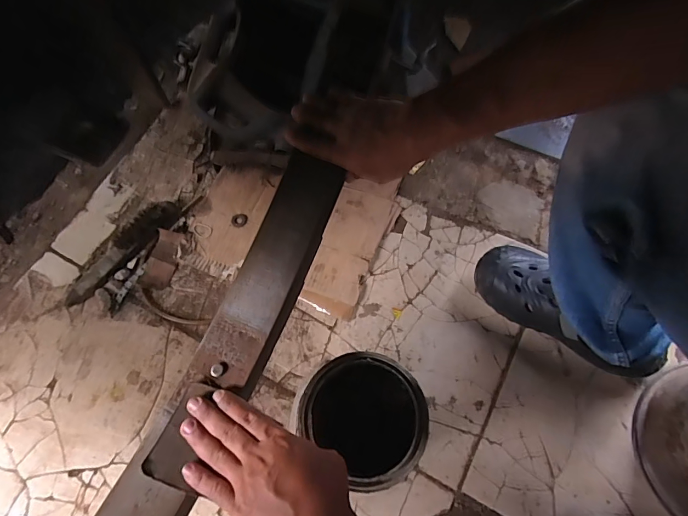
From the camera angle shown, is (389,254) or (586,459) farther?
(389,254)

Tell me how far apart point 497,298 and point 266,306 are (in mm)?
378

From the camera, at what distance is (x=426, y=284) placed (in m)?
0.69

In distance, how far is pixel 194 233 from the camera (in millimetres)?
738

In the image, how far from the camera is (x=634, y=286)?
0.37m

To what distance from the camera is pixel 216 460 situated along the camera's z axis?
364mm

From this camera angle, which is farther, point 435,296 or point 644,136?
point 435,296

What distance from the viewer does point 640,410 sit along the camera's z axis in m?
0.58

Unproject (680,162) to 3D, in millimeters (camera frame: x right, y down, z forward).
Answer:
(239, -68, 281)

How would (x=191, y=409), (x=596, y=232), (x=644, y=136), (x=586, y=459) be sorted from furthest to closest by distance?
(x=586, y=459)
(x=191, y=409)
(x=596, y=232)
(x=644, y=136)

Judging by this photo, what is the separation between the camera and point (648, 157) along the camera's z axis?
0.29m

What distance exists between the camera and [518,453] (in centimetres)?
57.9

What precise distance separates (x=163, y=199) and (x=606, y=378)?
0.81 meters

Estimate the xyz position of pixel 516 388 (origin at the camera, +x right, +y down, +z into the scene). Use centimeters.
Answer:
(26.1, 19.7, 61.1)

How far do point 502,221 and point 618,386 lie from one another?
0.31 m

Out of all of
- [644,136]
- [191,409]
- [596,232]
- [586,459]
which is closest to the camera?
[644,136]

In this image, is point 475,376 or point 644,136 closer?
point 644,136

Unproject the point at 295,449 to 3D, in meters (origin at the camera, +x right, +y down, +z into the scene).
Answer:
(-0.042, 0.167, 0.358)

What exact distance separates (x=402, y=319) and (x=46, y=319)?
60.9cm

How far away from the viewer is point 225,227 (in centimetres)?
74.4

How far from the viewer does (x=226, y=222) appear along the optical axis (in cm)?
74.7

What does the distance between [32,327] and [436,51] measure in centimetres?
96.9

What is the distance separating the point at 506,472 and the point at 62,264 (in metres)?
0.81
